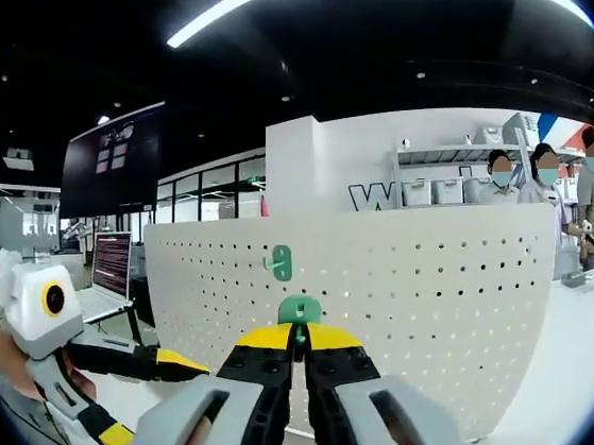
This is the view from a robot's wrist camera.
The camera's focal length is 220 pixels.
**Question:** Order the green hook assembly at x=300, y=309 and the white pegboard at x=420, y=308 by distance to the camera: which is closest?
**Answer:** the green hook assembly

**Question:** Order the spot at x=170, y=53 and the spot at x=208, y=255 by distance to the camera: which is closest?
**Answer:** the spot at x=208, y=255

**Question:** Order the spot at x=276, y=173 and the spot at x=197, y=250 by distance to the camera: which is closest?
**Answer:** the spot at x=197, y=250

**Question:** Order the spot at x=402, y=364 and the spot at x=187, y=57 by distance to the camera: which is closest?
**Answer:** the spot at x=402, y=364

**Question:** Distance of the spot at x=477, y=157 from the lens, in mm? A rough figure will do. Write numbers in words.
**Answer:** one thousand eight hundred fifty-one millimetres

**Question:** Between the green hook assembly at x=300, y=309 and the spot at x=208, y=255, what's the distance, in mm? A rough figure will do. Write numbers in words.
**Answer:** two hundred forty-two millimetres

